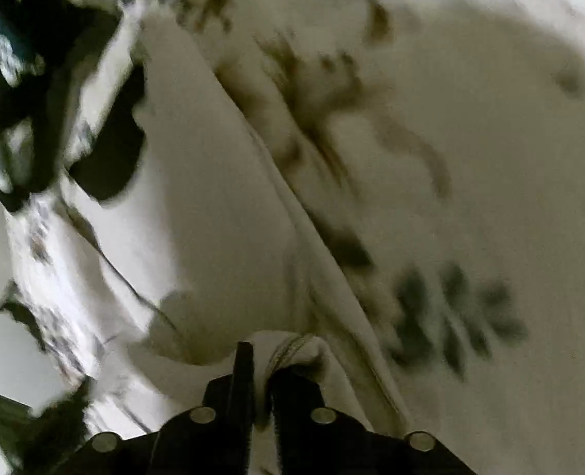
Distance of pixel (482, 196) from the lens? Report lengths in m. Close to 0.108 metres.
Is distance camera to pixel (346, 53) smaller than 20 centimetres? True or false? True
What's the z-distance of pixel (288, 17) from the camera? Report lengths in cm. About 13.6 centimetres from the camera.
